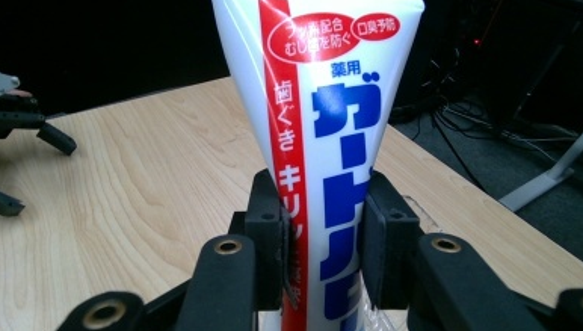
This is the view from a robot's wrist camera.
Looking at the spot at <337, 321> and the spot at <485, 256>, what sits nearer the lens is the spot at <337, 321>.
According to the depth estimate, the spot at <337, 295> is 9.3 cm from the camera.
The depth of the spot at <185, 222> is 33.8 cm.
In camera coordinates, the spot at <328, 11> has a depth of 7.3 cm.
